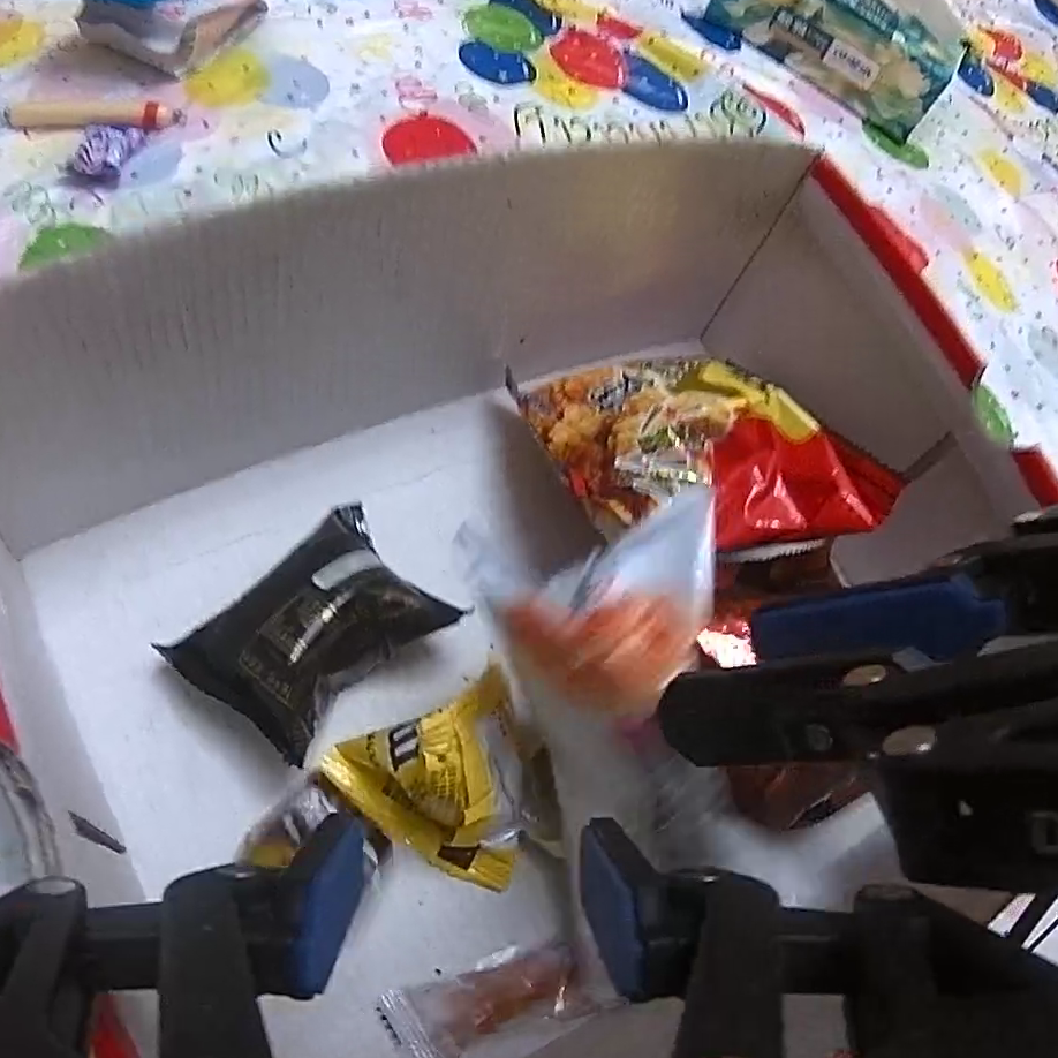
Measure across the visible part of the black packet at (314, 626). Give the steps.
Real span ≈ 5.8 cm
Endpoints: (228, 707), (383, 562)
Apparent span = √((383 - 228)² + (707 - 562)²) = 212 px
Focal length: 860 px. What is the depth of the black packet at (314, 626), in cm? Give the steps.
Distance = focal length · real span / apparent span = 860 · 5.8 / 212 = 23.5 cm
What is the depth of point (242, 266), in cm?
19.0
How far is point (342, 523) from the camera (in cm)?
25.3
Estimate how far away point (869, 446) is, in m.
0.273
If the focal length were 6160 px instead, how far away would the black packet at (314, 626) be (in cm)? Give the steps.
Distance = focal length · real span / apparent span = 6160 · 5.8 / 212 = 168.5 cm
